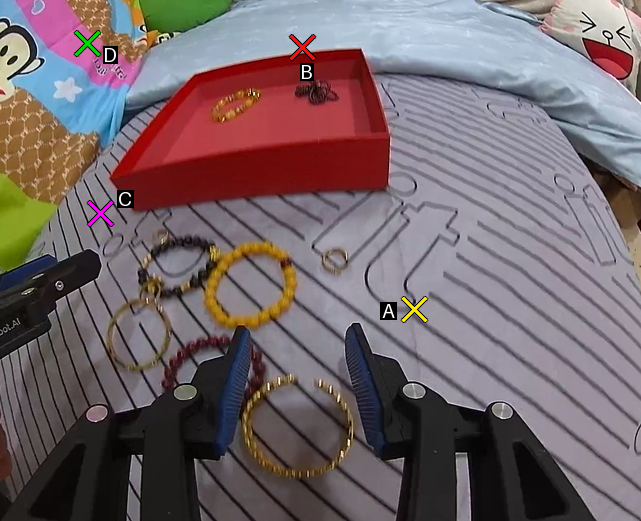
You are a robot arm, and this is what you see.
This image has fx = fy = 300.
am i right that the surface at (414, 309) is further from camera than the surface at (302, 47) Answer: No.
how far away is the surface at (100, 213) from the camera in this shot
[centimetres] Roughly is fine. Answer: 27 centimeters.
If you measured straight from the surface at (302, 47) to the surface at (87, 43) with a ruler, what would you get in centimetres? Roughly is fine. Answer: 49 centimeters.
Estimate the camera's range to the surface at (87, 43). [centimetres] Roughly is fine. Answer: 37 centimeters.
